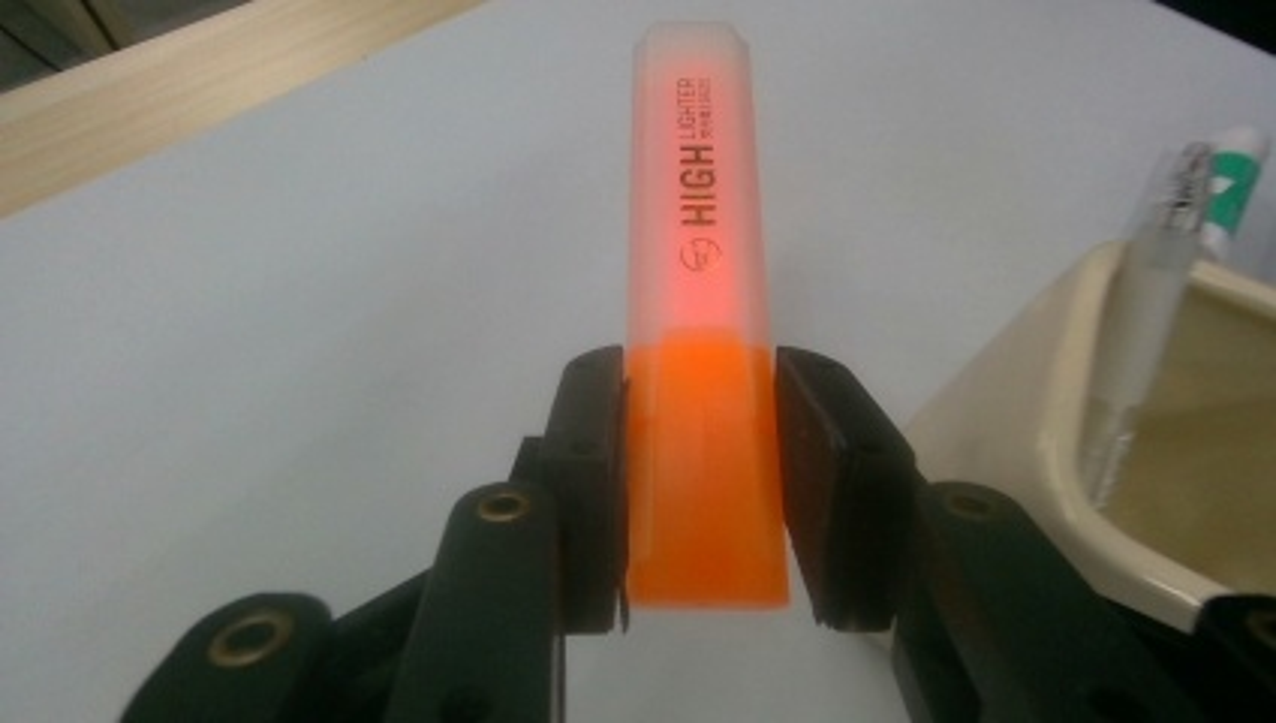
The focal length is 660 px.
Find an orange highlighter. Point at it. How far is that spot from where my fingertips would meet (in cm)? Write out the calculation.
Where the fingertips would meet: at (694, 405), depth ≈ 11.4 cm
Orange highlighter: at (702, 462), depth ≈ 8.5 cm
Ahead = object depth − fingertip depth = 8.5 − 11.4 = -2.9 cm
Right of the fingertips ≈ -0.1 cm
Down from the fingertips ≈ 0.6 cm
Total distance = √(ahead² + right² + down²) = √((-2.9)² + (-0.1)² + 0.6²) = 3.0 cm
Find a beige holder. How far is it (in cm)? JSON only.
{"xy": [1163, 525], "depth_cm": 18.9}
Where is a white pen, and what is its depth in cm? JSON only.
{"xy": [1163, 248], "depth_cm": 12.9}
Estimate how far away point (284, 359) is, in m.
0.225
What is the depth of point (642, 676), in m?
0.187
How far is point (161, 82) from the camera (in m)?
0.313
